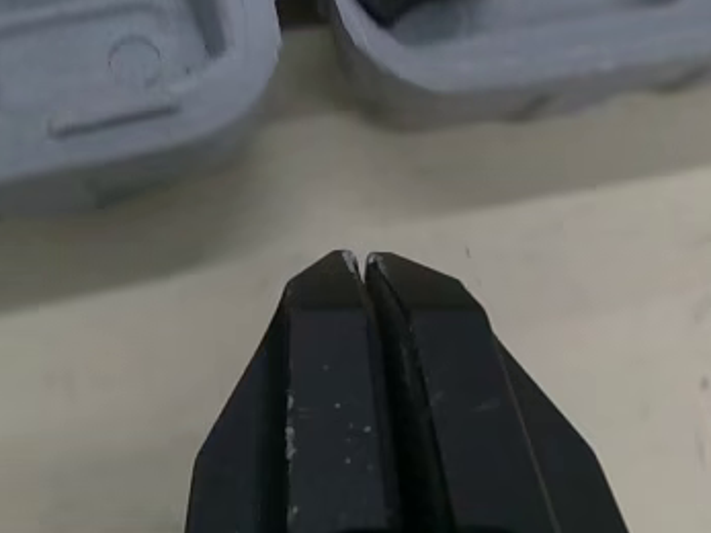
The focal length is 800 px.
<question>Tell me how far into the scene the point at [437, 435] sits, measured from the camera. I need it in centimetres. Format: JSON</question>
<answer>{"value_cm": 6.4}</answer>
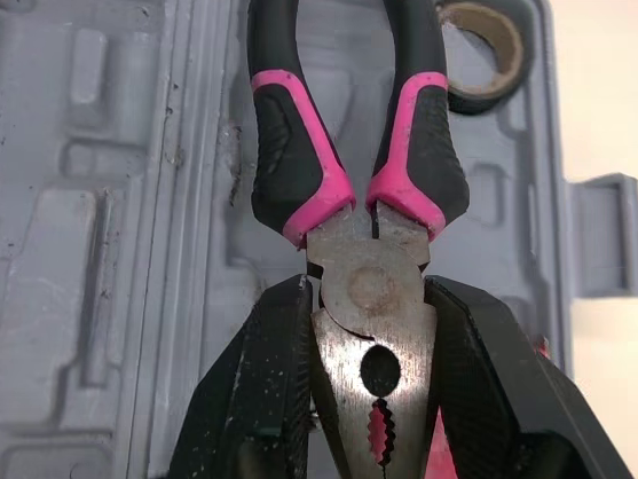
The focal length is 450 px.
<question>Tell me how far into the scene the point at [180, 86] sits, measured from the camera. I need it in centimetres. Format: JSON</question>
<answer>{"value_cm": 13.6}</answer>
